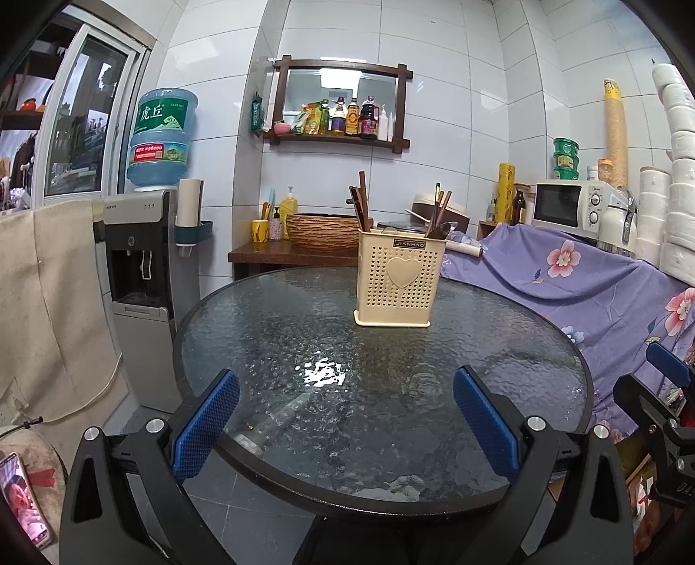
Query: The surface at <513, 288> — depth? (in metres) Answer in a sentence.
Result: That's 0.861 m.
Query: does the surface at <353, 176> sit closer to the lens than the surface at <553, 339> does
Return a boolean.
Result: False
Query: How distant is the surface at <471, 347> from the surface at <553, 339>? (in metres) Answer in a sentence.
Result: It comes to 0.224 m.
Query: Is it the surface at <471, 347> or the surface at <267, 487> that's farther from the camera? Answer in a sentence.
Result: The surface at <471, 347> is farther.
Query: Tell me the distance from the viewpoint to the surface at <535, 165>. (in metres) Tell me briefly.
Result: Somewhere near 1.078 m.
